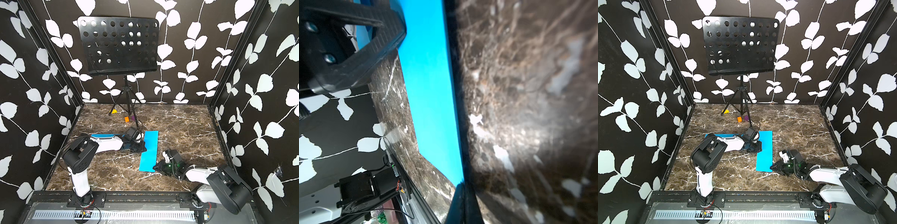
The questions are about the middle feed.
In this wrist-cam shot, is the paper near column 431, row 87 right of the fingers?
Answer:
No.
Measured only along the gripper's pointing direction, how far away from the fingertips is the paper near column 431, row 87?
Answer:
29 mm.
